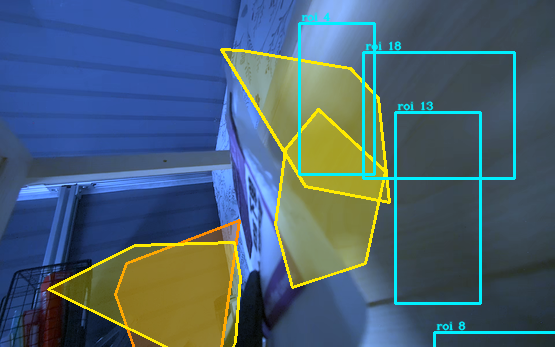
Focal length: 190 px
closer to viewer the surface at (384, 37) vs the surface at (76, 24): the surface at (384, 37)
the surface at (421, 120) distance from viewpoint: 7.4 cm
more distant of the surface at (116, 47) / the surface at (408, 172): the surface at (116, 47)
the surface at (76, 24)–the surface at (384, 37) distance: 44.3 cm
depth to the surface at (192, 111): 49.5 cm
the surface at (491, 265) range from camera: 5.9 cm
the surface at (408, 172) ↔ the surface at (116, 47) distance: 46.4 cm
